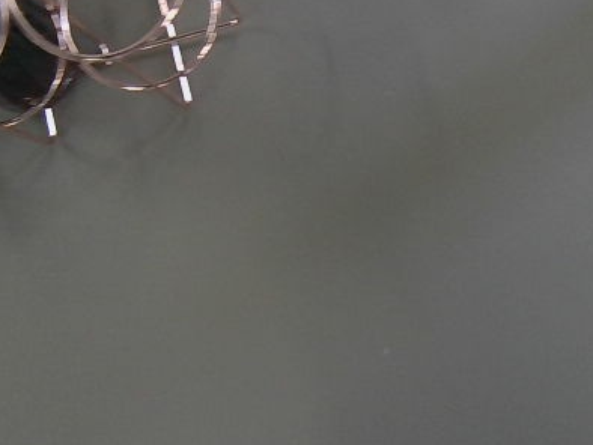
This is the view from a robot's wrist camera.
How far back from the lens is pixel (530, 244)?
A: 40.9 cm
B: 68.3 cm
-> A
Tell me the distance from the camera to pixel (243, 206).
A: 43.1 cm
B: 28.5 cm
-> A
What's the camera's distance to pixel (366, 134)?
A: 62.0 cm
B: 42.4 cm
C: 132.6 cm
D: 90.7 cm
-> B
Is pixel (438, 170) at less than 23 cm from the camera?
A: Yes
B: No
-> B
For this image, determine the depth of pixel (327, 178).
A: 42.6 cm
B: 80.6 cm
-> A
What depth does the camera see pixel (106, 6) at?
A: 44.5 cm
B: 30.7 cm
-> A
